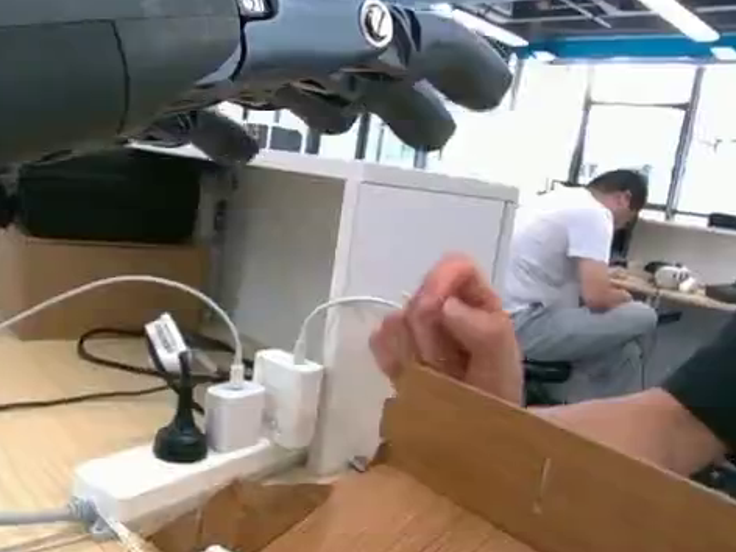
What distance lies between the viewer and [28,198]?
0.73 m

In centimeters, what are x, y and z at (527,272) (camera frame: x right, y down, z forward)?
(49.6, -1.3, 211.7)

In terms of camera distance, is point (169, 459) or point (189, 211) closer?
point (169, 459)

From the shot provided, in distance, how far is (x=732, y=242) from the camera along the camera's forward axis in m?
2.40

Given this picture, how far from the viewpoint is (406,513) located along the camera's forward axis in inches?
13.51

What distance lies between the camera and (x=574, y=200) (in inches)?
83.60

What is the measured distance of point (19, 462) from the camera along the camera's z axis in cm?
47.4

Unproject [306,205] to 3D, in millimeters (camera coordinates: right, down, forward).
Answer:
(-77, -88, 823)

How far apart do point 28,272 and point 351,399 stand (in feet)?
1.47

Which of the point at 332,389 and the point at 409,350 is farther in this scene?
the point at 332,389

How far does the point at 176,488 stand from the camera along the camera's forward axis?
0.43 metres

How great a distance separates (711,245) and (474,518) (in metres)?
2.41

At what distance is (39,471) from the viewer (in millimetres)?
466

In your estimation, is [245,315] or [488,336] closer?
[488,336]

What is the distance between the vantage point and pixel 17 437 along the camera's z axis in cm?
51.5

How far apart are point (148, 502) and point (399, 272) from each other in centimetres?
24.9

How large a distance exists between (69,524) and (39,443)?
13.6 centimetres
